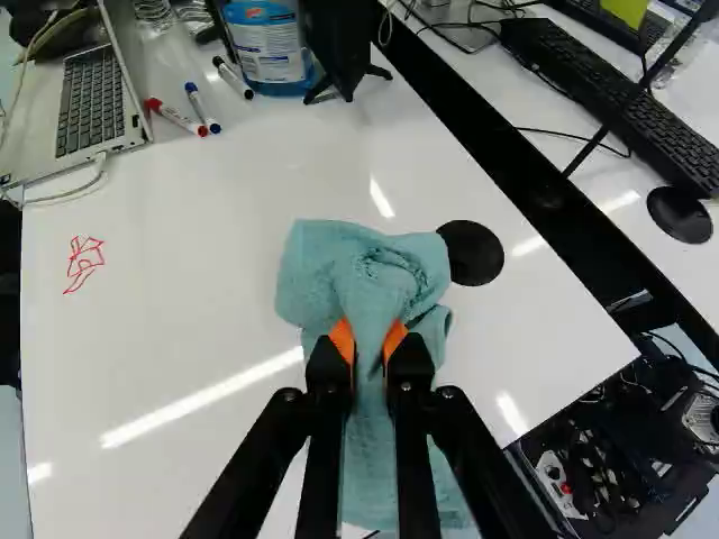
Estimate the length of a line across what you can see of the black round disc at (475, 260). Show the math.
True size ≈ 8.6 cm
Opposite edges: (463, 220), (483, 284)
Apparent size = √((483 − 463)² + (284 − 220)²) = 67 px
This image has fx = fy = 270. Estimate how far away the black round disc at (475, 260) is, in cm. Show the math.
Depth = focal length × true size / apparent size = 270 × 8.6 / 67 = 34.7 cm
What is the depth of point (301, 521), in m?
0.079
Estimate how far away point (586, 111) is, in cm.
41.6
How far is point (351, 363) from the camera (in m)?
0.128
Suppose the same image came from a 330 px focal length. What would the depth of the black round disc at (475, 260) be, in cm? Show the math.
Depth = focal length × true size / apparent size = 330 × 8.6 / 67 = 42.4 cm
